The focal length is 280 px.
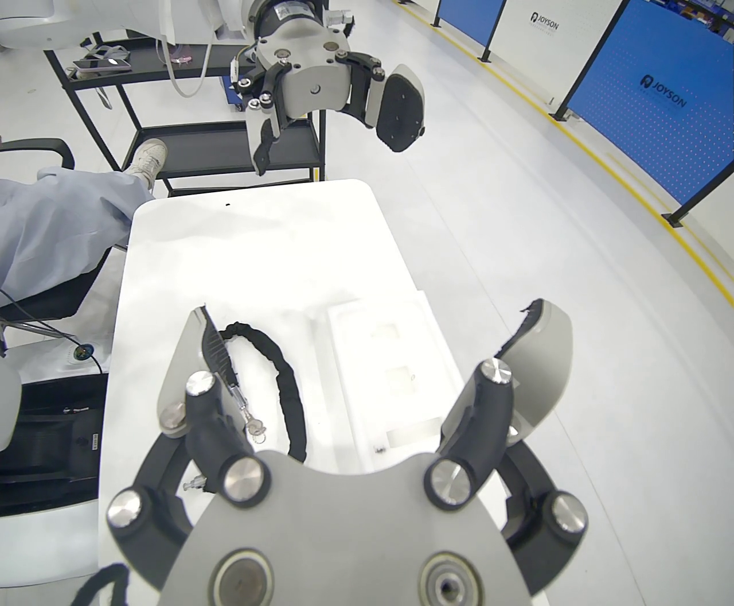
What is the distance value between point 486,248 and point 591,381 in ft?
2.715

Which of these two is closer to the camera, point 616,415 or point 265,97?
point 265,97

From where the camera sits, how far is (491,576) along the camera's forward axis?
0.146 feet

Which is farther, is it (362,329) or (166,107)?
(166,107)

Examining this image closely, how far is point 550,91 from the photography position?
2.633 meters

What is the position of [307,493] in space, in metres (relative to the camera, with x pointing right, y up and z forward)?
(-0.011, -0.045, 0.058)

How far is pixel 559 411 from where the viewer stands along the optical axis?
109.6 centimetres

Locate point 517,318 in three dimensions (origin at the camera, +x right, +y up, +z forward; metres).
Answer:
(0.793, -0.149, 1.319)

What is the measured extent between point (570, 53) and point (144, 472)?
148.74 inches

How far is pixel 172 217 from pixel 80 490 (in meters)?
0.713

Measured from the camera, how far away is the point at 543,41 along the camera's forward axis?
248.9 cm

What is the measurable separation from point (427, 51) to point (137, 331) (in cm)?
421.0

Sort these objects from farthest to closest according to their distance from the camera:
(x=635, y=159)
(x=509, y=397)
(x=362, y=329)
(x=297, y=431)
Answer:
(x=635, y=159)
(x=362, y=329)
(x=297, y=431)
(x=509, y=397)

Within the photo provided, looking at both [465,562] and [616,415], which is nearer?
[465,562]

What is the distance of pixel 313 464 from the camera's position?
0.417m

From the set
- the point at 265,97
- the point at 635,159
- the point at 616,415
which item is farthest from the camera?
the point at 635,159

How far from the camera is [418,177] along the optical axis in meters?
1.829

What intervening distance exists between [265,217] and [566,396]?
139.2cm

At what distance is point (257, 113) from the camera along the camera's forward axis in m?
0.200

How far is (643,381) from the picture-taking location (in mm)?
1192

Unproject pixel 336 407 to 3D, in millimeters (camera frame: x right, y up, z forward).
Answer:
(-35, -204, 467)

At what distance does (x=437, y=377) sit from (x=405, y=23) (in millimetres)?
5253

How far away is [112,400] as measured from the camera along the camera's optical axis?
0.430 m
